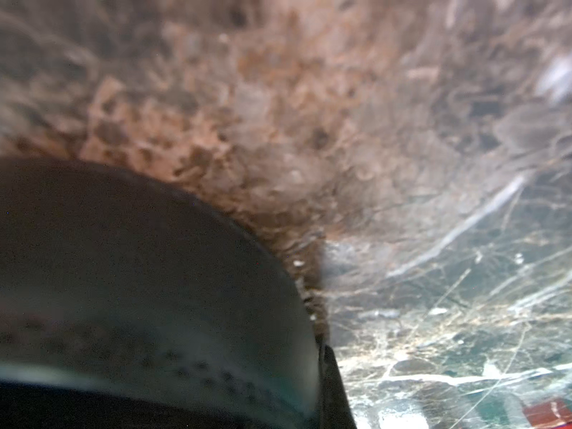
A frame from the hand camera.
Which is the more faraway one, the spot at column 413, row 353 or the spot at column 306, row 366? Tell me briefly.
The spot at column 413, row 353 is the more distant one.
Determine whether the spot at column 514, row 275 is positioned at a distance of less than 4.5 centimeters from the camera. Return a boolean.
False
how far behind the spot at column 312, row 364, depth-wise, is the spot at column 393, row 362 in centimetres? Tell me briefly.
Roughly 4.3 centimeters.
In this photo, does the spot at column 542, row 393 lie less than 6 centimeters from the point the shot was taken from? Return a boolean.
False
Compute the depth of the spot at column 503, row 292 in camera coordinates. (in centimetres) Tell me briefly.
8.0 centimeters, roughly.
